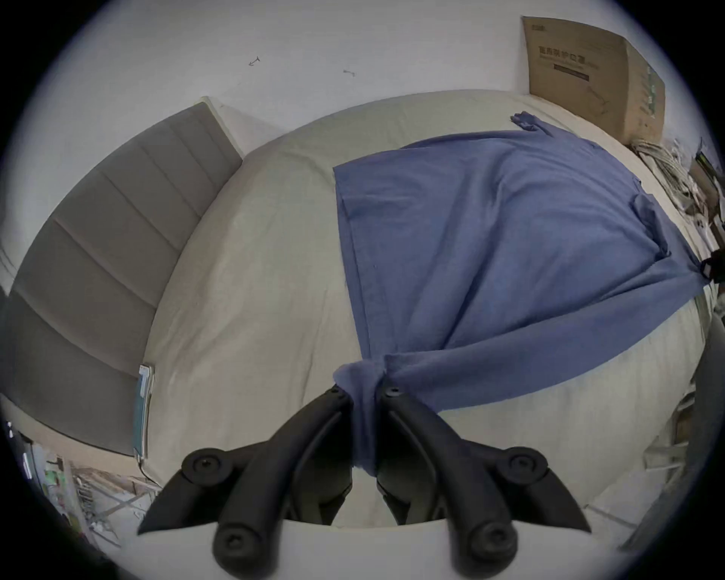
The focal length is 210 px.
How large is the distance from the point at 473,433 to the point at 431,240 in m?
0.171

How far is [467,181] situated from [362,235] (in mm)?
150

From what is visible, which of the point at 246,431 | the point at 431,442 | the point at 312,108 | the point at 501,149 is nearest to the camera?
the point at 431,442

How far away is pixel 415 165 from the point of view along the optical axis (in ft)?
0.887

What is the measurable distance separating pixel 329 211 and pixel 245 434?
0.928 ft

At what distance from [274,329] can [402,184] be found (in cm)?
23.3

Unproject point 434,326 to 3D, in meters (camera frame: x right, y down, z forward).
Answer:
(0.053, 0.027, 0.154)

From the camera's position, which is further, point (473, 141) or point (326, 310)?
point (473, 141)

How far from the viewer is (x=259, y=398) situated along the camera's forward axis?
171 mm

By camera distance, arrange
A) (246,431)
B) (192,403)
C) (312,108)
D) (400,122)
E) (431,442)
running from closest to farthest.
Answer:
1. (431,442)
2. (246,431)
3. (192,403)
4. (400,122)
5. (312,108)

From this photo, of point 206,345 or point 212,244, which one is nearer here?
point 206,345

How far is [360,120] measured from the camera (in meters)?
0.518

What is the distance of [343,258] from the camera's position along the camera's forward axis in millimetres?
222

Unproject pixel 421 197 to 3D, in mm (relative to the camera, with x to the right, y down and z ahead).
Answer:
(69, -111, 233)

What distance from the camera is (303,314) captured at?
0.668 ft

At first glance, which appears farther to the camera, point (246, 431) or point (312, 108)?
point (312, 108)

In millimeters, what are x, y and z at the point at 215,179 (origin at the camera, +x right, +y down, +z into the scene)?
(-522, -395, 574)

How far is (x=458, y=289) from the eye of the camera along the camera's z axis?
0.533ft

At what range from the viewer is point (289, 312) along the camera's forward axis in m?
0.210

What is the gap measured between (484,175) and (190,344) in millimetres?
462

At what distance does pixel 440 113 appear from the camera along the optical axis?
0.420m

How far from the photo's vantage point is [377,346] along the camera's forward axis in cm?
16.4
